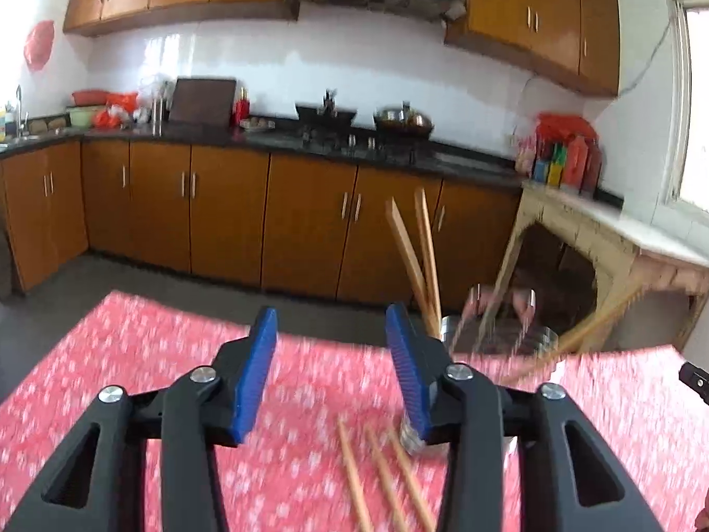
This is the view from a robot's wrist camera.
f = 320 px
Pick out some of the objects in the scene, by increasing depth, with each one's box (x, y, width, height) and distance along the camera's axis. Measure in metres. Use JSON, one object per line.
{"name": "red bottle", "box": [580, 141, 22, 58], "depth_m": 1.389}
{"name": "metal wok with lid", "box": [374, 102, 60, 36], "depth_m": 1.395}
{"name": "red bottle", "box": [560, 135, 29, 59], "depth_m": 1.418}
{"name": "black gas stove", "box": [296, 126, 136, 39], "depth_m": 1.472}
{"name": "red plastic bag", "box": [92, 110, 29, 19], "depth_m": 1.493}
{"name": "red plastic bag", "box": [536, 112, 62, 31], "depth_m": 1.522}
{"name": "red plastic bag", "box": [107, 92, 31, 21], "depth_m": 1.623}
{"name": "dark cutting board", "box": [169, 77, 68, 49], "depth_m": 1.674}
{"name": "red bottle", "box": [230, 88, 20, 39], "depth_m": 1.679}

